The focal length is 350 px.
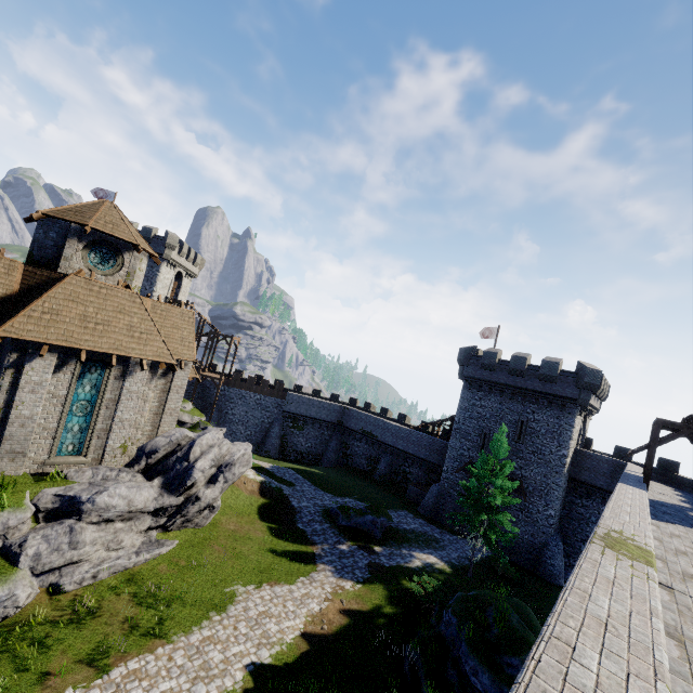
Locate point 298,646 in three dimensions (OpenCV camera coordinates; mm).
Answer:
(-2082, 12981, 14969)

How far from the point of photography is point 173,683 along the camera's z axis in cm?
1204

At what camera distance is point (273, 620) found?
626 inches

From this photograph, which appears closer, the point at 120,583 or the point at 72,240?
the point at 120,583

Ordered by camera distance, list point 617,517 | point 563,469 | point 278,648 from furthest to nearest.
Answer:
1. point 563,469
2. point 278,648
3. point 617,517

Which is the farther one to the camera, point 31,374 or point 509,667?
point 31,374

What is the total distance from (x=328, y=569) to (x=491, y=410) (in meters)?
20.1

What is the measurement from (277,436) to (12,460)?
3312 cm

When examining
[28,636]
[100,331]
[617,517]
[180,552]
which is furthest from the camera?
[180,552]

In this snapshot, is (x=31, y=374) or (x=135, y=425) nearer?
(x=31, y=374)

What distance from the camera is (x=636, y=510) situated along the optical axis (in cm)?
1027

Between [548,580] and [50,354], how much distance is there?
117 feet

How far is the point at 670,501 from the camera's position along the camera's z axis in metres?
20.1

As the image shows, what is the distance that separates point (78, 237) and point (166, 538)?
54.4 ft

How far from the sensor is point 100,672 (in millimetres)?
11742

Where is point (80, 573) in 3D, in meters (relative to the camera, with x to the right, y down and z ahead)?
(-10.85, 9.26, 14.15)

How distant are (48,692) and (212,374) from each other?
131 feet

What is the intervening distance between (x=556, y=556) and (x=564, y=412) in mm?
11256

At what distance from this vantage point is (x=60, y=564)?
1379 centimetres

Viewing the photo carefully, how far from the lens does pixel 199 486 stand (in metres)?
19.1

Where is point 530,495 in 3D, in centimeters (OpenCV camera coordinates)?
(1550, 1258, 2927)

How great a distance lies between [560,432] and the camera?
28781 mm

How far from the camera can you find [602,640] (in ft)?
11.6
